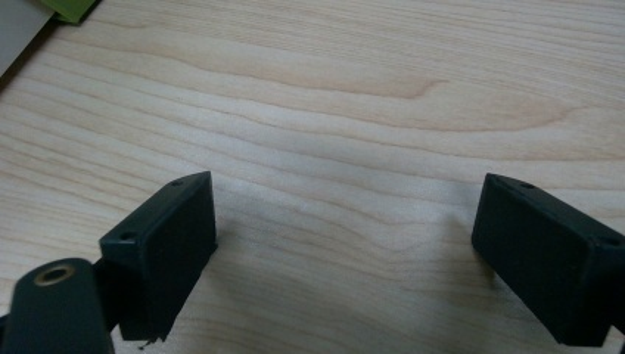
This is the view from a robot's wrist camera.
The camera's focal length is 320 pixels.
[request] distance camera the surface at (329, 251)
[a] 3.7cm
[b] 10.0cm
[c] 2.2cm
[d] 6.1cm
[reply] [b]
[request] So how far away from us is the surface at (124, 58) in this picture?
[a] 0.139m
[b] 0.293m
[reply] [a]
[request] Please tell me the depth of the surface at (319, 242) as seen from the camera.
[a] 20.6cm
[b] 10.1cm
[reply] [b]
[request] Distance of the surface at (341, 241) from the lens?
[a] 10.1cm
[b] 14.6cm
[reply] [a]
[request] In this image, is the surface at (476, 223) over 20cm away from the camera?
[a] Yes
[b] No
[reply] [b]
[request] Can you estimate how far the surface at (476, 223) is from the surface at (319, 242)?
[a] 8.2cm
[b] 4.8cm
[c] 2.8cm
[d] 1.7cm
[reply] [b]
